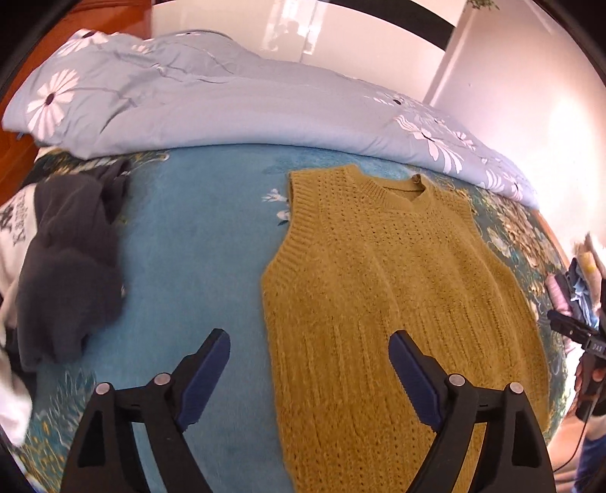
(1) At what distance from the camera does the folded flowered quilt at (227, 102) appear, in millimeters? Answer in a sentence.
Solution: The folded flowered quilt at (227, 102) sits 367 millimetres from the camera.
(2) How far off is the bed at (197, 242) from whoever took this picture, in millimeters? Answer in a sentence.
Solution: In this image, the depth of the bed at (197, 242) is roughly 243 millimetres.
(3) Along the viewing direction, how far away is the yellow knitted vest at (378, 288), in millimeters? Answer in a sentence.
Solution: The camera is separated from the yellow knitted vest at (378, 288) by 236 millimetres.
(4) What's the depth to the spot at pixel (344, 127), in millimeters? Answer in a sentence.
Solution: The z-distance from the camera to the spot at pixel (344, 127) is 398 millimetres.
